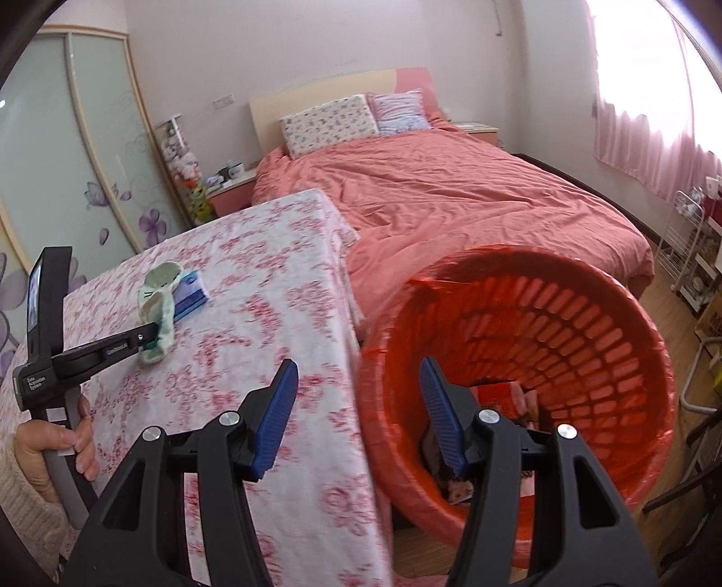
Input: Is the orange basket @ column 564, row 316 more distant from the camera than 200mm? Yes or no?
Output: yes
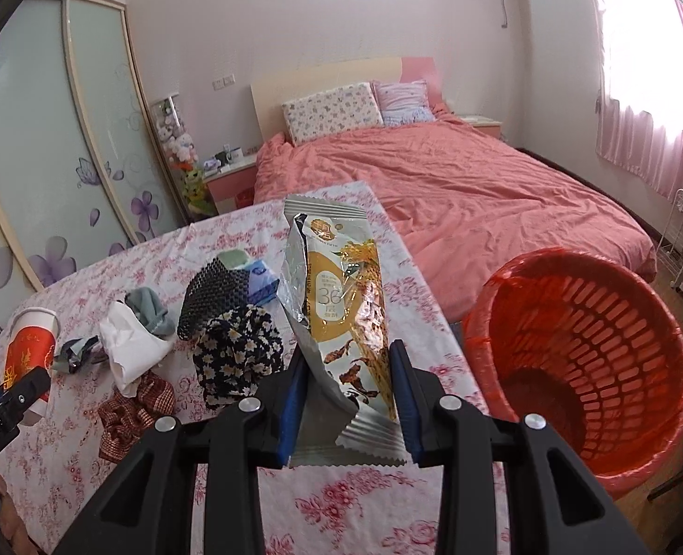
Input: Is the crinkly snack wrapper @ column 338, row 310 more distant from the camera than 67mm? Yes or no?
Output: yes
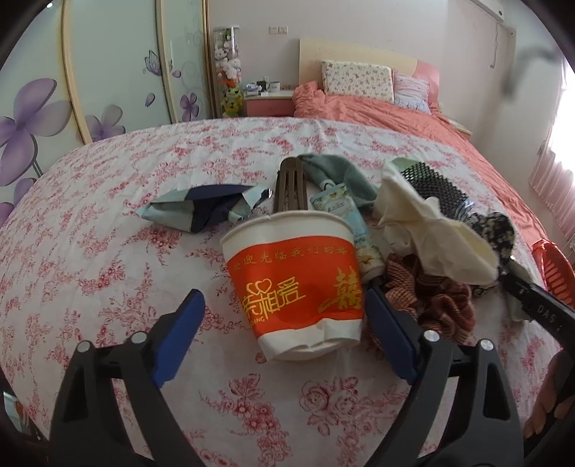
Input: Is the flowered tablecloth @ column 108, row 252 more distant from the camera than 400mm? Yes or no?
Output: no
